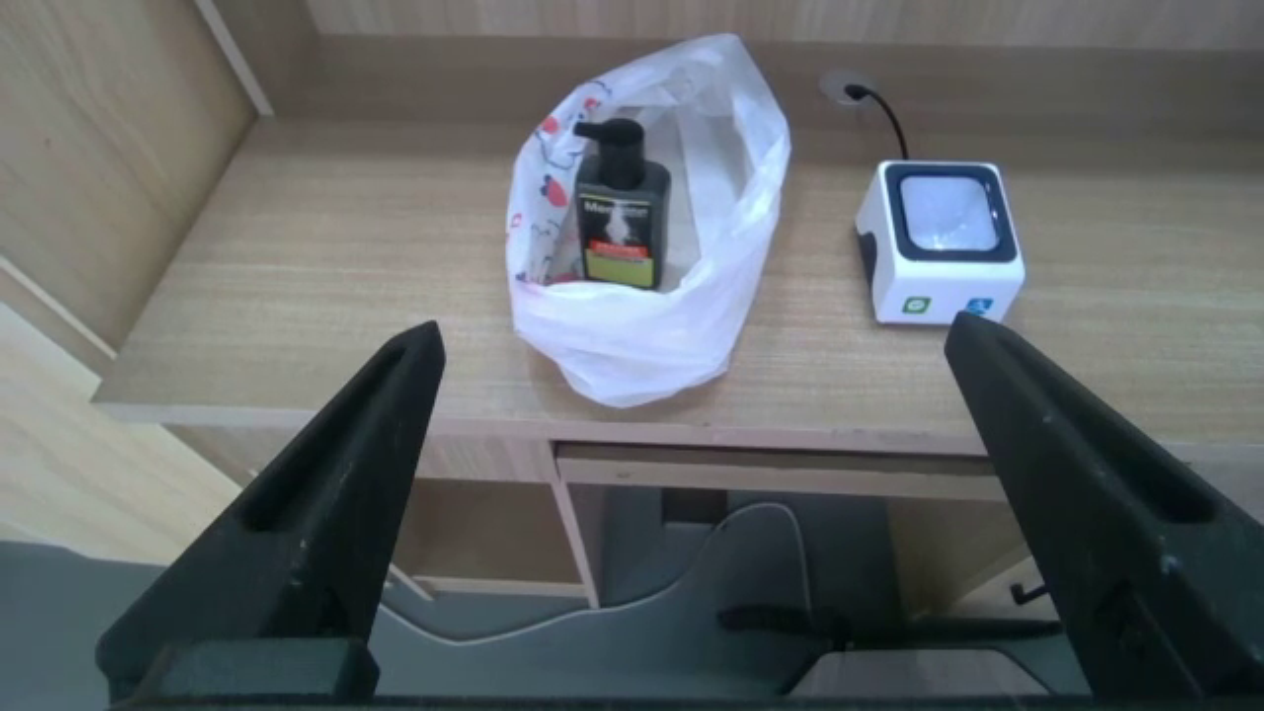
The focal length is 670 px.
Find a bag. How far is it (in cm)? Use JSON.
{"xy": [638, 344], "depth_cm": 40.4}
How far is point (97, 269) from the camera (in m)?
0.495
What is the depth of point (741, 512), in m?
1.136
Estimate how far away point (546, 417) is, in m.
0.448
